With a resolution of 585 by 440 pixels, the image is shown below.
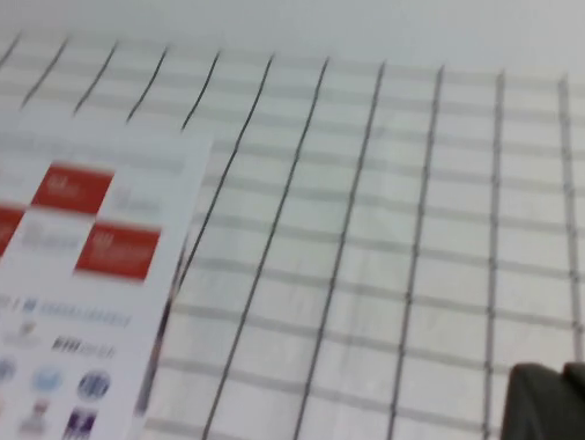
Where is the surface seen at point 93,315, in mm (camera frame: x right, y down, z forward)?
(-124, 59, 433)

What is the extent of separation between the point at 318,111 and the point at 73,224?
0.218 meters

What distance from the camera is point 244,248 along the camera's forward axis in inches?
18.91

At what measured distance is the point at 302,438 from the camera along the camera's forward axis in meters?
0.387

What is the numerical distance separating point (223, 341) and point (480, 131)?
27.2 cm

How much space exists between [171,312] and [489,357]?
7.75 inches

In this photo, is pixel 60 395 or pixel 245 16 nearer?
pixel 60 395

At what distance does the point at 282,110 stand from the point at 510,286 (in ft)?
0.776

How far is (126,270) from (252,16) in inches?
10.64

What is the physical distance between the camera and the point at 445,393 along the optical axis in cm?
40.4

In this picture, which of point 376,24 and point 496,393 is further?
point 376,24

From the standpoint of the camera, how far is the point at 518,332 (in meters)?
0.431

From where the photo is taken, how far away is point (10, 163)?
522 mm

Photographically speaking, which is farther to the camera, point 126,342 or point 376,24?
point 376,24

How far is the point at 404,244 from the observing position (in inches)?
18.91

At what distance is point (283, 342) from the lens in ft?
1.406

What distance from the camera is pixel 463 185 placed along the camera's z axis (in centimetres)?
51.9

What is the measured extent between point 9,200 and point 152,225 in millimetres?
102

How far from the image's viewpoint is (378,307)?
0.445 m

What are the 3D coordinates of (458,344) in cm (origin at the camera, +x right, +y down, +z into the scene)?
(10.0, 7.5, 42.6)

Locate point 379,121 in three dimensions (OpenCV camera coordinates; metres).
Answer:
(0.071, -0.080, 0.570)
